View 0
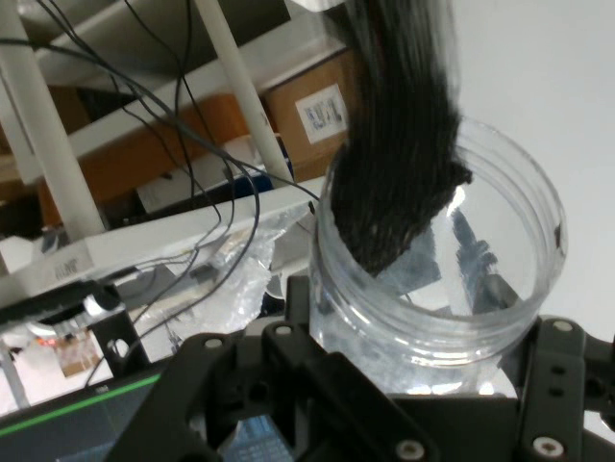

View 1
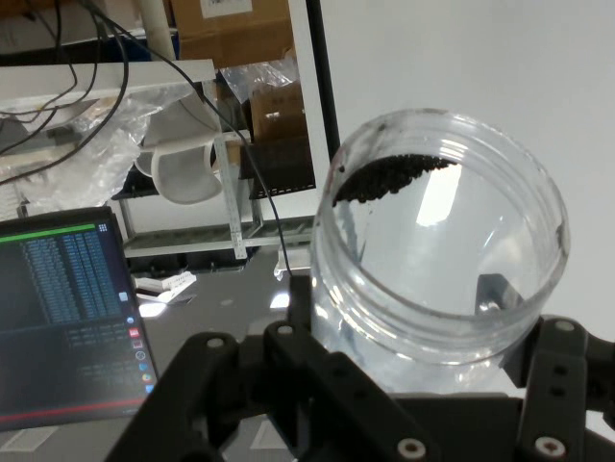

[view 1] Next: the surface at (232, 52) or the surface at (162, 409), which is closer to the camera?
The surface at (162, 409).
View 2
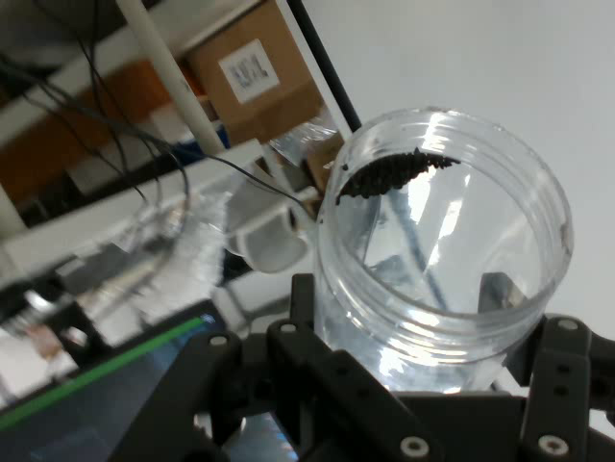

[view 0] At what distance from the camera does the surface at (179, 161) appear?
Roughly 1.22 meters.
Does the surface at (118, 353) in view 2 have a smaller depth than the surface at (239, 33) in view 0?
Yep.
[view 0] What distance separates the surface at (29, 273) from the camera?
Roughly 0.63 meters.
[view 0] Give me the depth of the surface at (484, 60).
Roughly 0.97 meters.
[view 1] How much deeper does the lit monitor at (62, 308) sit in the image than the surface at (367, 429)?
Roughly 0.78 meters.
